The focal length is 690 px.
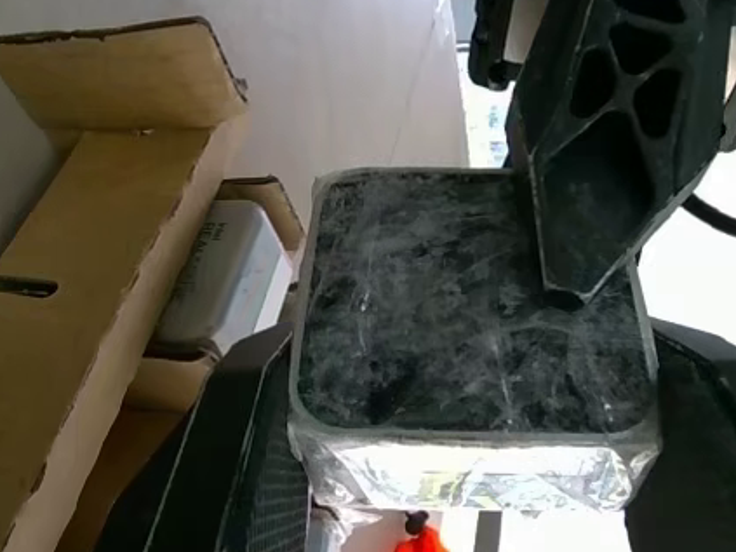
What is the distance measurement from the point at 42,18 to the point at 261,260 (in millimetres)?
70

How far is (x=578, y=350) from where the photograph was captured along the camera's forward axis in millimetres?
80

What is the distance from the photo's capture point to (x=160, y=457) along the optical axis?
6.7 centimetres

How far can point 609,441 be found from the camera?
0.073m

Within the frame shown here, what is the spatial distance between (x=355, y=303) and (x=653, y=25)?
0.055m

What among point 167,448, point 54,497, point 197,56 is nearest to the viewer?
point 167,448

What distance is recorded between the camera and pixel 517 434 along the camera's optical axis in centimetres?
7.4

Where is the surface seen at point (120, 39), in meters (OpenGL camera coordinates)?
(-0.047, 0.045, -0.132)

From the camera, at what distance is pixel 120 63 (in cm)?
13.7

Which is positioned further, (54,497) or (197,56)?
(197,56)

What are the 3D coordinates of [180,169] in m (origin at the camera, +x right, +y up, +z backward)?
(-0.041, 0.023, -0.152)

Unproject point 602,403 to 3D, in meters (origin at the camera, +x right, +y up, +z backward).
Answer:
(0.026, -0.014, -0.076)

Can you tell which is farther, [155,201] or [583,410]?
[155,201]

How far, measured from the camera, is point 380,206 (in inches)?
3.79

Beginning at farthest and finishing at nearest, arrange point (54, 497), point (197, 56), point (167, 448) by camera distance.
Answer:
point (197, 56)
point (54, 497)
point (167, 448)

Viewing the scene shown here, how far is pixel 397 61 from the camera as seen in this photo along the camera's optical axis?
425 millimetres

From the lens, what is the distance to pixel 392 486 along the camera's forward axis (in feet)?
0.269

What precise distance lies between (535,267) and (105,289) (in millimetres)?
87

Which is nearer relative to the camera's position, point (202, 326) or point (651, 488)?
point (651, 488)

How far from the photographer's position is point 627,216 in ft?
0.278

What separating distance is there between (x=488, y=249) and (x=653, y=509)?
0.037m

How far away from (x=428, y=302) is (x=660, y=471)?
1.31 inches
